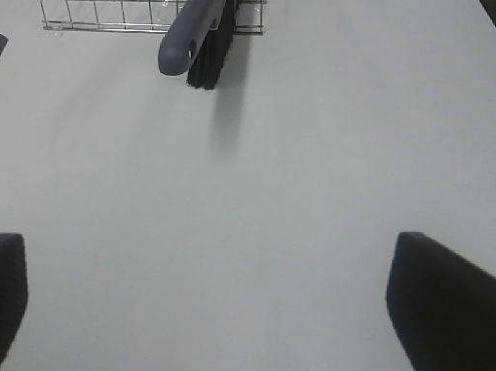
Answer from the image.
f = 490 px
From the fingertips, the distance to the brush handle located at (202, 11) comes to 363 mm.
